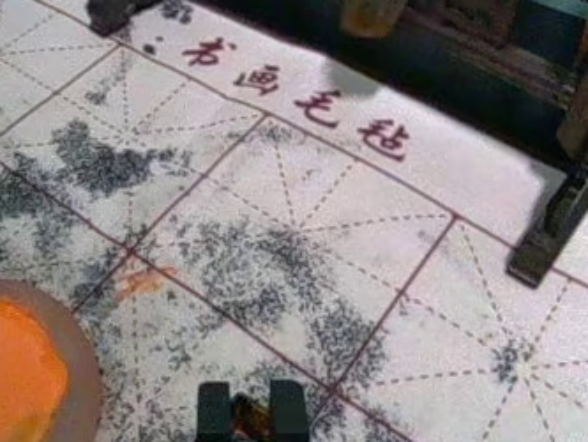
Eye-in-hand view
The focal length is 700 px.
### Determine whether the point at [285, 430] is positioned at a distance of less than 320 mm from the camera.
yep

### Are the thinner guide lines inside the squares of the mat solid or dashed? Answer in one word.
Dashed

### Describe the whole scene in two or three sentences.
A white mat marked with dark red lines and dashed guides lies across the view, with four Chinese characters near its top edge and many dark smudges on its surface. A rounded item with a bright orange inside is partly visible at the lower left, and two dark gripper fingers show at the bottom. Dark bar-like objects rest on the mat near the upper left and the right side, with a dark, cluttered area behind it.

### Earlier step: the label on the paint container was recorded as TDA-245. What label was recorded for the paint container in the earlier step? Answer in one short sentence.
The recorded label was TDA-245.

### Say the depth of the point @ [75, 419]. Reply in plain English.
The camera is 234 mm from the point @ [75, 419].

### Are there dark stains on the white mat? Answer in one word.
Yes

